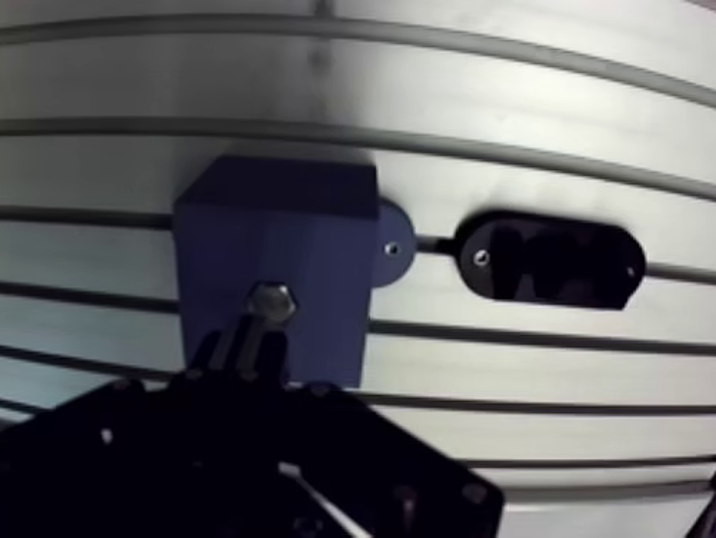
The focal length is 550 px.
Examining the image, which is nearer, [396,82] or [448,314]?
[396,82]

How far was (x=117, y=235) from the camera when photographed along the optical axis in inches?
10.57

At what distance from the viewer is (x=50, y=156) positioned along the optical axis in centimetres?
24.9

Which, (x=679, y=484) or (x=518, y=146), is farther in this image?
(x=679, y=484)

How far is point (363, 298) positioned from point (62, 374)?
228 mm

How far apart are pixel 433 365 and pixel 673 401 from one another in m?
0.17

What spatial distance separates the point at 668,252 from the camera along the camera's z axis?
26.6 cm

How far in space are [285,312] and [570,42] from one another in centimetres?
17.4

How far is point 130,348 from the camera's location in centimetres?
30.0

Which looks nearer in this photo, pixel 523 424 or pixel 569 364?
pixel 569 364

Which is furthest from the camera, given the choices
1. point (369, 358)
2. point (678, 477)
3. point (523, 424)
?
point (678, 477)

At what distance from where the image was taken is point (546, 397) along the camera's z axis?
310 millimetres

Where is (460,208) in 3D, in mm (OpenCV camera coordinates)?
(49, -29, 259)

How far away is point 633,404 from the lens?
320 mm

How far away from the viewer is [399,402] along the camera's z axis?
0.32 m

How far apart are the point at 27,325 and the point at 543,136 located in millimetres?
313

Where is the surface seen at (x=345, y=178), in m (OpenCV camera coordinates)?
(-0.005, -0.038, 0.230)

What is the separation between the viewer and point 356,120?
24.2 cm

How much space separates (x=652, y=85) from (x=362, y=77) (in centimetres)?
14.4

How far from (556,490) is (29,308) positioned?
0.37 metres

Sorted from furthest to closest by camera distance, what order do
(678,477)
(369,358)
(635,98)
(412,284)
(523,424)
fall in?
(678,477) > (523,424) > (369,358) > (412,284) > (635,98)

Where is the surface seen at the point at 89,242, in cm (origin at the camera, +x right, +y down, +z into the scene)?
(-14.5, -1.5, 27.0)

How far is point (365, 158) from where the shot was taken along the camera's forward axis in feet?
0.82
